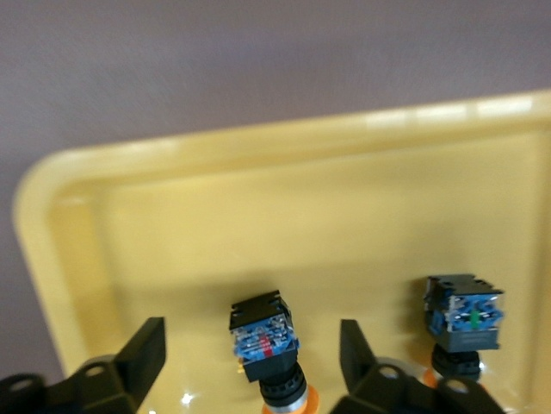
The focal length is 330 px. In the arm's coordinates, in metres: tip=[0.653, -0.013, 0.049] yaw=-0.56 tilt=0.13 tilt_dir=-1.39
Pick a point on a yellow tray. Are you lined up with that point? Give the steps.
Yellow tray: at (333, 211)
Where the gripper would land: (252, 285)
Offset right in the picture ≈ 0.051 m
Offset up in the picture ≈ 0.047 m
Picture right, in the arm's axes = (cos(yaw), sin(yaw)) = (cos(-0.56), sin(-0.56)) = (0.847, -0.531)
Picture up, in the arm's axes = (-sin(yaw), cos(yaw)) = (0.531, 0.847)
Move = offset right * picture right + offset up * picture up = 0.051 * (0.847, -0.531) + 0.047 * (0.531, 0.847) = (0.068, 0.013) m
Goal = tip + move = (0.653, -0.013) + (0.068, 0.013) = (0.721, 0.000) m
Length of the move = sqrt(0.068^2 + 0.013^2) = 0.069 m
Lined up (within 0.02 m)? 0.069 >= 0.02, so no
